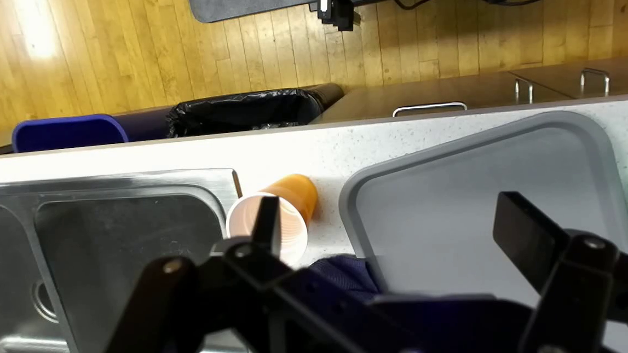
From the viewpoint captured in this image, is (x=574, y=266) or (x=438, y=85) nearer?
(x=574, y=266)

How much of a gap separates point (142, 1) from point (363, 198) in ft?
4.24

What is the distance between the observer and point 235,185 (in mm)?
559

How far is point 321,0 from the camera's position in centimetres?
58.3

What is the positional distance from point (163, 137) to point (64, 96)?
838 millimetres

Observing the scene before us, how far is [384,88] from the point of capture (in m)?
1.19

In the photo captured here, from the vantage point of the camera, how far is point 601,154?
0.42 m

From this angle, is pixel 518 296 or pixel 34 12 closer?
pixel 518 296

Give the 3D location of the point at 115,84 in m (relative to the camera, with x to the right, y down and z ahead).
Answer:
(-0.776, -0.360, 1.548)

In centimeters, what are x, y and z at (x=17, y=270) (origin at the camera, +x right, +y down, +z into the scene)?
(-56.4, 17.9, 76.4)

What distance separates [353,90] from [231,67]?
447mm

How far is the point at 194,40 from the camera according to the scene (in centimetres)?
140.8

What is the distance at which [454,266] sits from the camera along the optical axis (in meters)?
0.52

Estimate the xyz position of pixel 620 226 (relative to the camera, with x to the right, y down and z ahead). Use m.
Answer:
(0.334, 0.055, 0.438)

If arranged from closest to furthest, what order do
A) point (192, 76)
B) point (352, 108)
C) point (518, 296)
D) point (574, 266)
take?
point (574, 266)
point (518, 296)
point (352, 108)
point (192, 76)

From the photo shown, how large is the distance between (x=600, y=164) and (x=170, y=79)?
1.40m

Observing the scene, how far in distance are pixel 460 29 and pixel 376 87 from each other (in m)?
0.30

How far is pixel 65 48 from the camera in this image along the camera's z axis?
1.54 metres

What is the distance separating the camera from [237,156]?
0.55 metres

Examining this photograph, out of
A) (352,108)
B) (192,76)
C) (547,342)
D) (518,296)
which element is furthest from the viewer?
(192,76)

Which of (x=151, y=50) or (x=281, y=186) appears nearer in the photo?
(x=281, y=186)

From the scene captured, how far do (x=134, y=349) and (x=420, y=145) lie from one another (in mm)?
438

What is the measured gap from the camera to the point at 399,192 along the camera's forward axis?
0.50 metres
